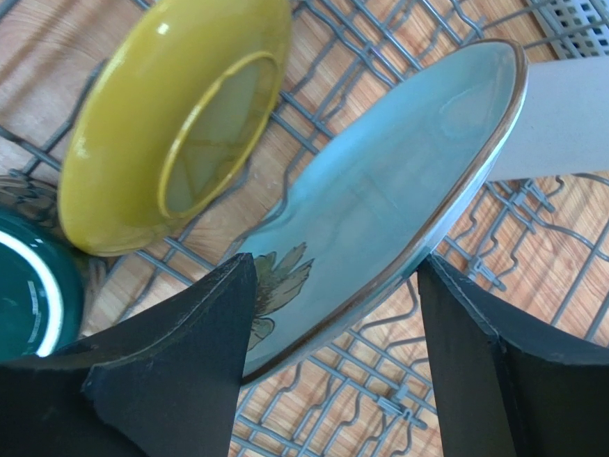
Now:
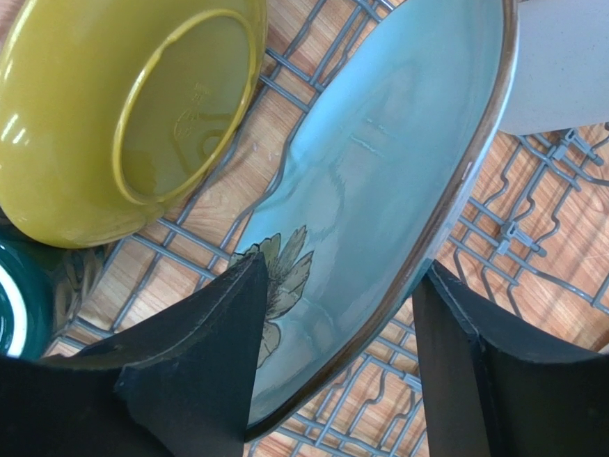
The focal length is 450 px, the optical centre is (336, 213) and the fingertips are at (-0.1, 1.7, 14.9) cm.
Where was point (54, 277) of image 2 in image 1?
[85, 279]
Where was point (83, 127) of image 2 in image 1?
[143, 146]
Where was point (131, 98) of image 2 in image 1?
[185, 124]
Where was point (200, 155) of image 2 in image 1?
[214, 178]
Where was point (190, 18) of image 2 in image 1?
[243, 58]
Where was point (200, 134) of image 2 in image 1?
[221, 160]
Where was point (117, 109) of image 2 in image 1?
[173, 135]
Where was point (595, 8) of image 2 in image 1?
[560, 80]
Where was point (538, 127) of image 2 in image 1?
[504, 175]
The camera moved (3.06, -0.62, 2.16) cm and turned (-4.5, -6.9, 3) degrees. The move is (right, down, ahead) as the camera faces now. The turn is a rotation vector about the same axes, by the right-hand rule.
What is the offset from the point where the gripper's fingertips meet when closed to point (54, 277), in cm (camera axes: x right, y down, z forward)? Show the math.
Match in image 1: (85, 279)
Lens distortion: small
Corrected for the turn = (85, 279) rotated by (4.5, 6.9, -3) degrees = (156, 251)
Disparity in x = 156 - 54 = 102 px
Pixels from centre = 156 - 336 = -180 px
Depth = (focal length * move right - pixels from centre * move ahead) / disparity = (450 * 3.06 - (-180) * 2.16) / 102 = (1377 - (-388.8)) / 102 = 1765.8 / 102 = 17.3 cm
Right of the camera = (x - centre x) * depth / focal length = (54 - 336) * 17.3 / 450 = -10.8 cm
Down from the camera = (y - centre y) * depth / focal length = (277 - 213) * 17.3 / 450 = 2.5 cm
Offset = (right, down, depth) - fingertips = (-10.8, 2.5, 17.3) - (-0.1, 1.7, 14.9) = (-10.7, 0.8, 2.4) cm
Between the fingers? no
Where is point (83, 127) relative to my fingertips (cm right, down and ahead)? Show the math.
Match in image 1: (143, 146)
Lens distortion: small
Corrected for the turn = (143, 146) rotated by (4.5, 6.9, -3) degrees = (198, 122)
Disparity in x = 198 - 83 = 115 px
Pixels from centre = 198 - 336 = -138 px
Depth = (focal length * move right - pixels from centre * move ahead) / disparity = (450 * 3.06 - (-138) * 2.16) / 115 = (1377 - (-298.08)) / 115 = 1675.08 / 115 = 14.6 cm
Right of the camera = (x - centre x) * depth / focal length = (83 - 336) * 14.6 / 450 = -8.2 cm
Down from the camera = (y - centre y) * depth / focal length = (127 - 213) * 14.6 / 450 = -2.8 cm
Offset = (right, down, depth) - fingertips = (-8.2, -2.8, 14.6) - (-0.1, 1.7, 14.9) = (-8.1, -4.5, -0.3) cm
Between the fingers? no
